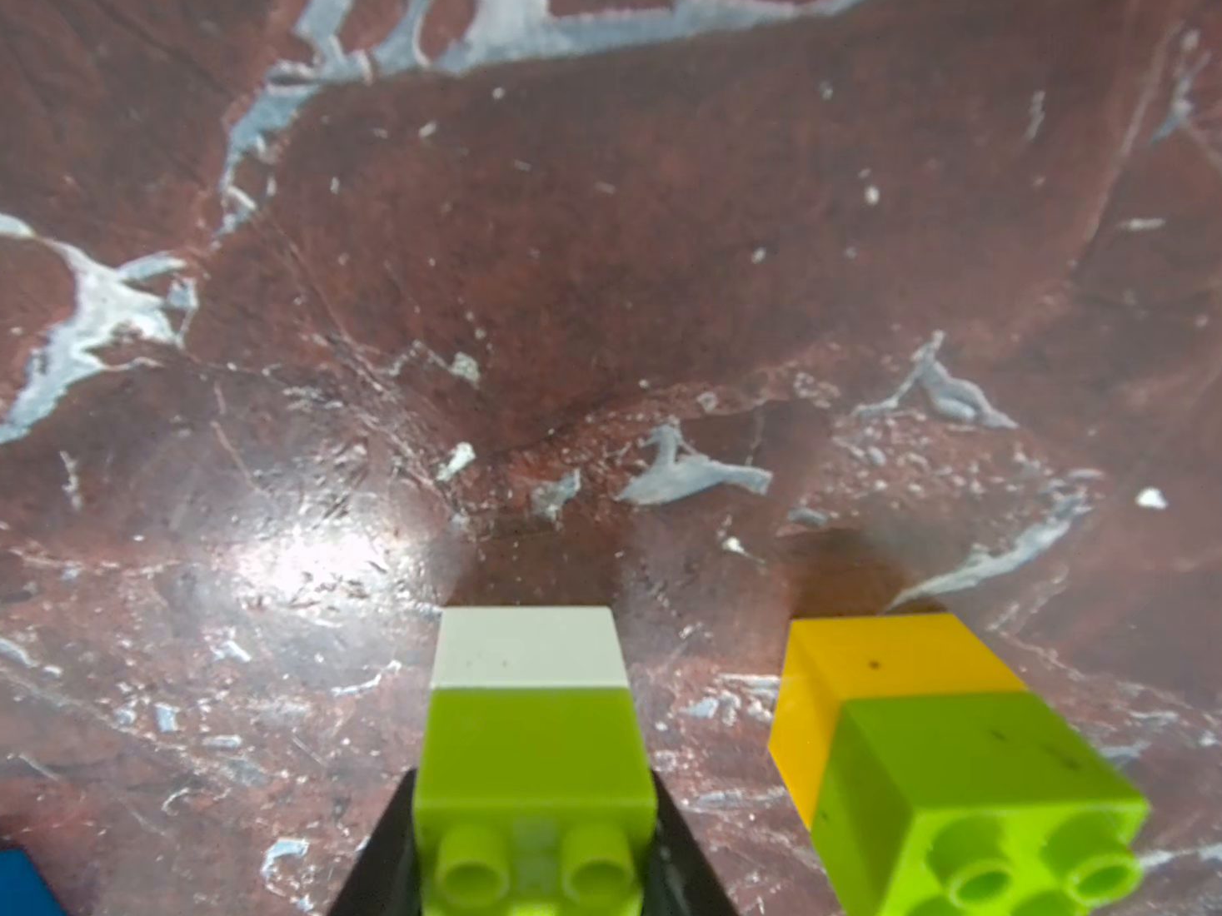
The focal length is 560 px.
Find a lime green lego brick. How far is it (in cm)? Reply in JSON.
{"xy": [975, 825], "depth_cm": 7.6}
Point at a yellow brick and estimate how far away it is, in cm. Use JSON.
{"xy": [881, 655], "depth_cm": 10.1}
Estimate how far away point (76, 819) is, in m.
0.13
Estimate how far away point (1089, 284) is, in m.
0.09
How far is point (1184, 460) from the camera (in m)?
0.10
